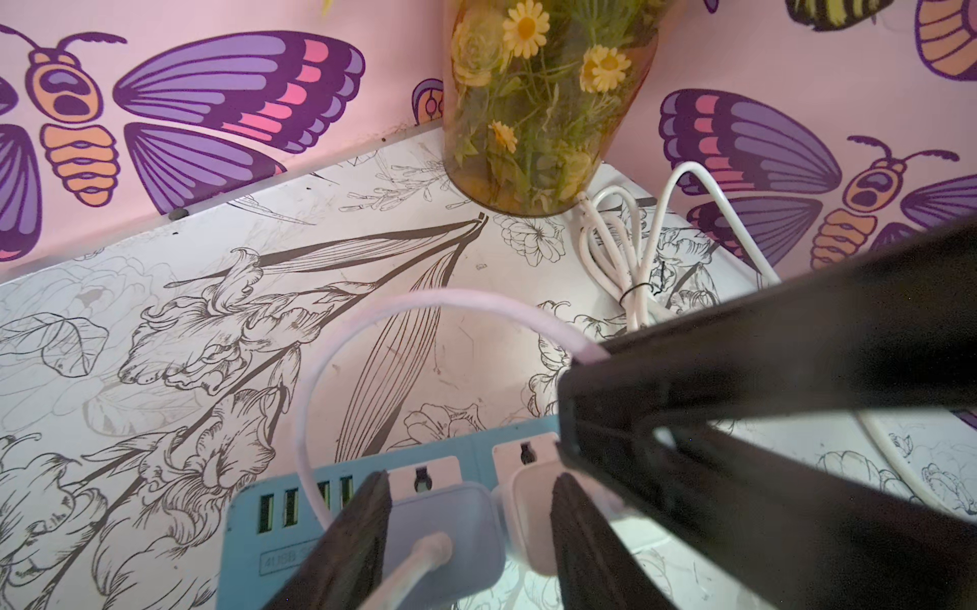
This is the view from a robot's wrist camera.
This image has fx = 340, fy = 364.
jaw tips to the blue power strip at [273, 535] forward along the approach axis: 0.019 m
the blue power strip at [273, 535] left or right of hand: left
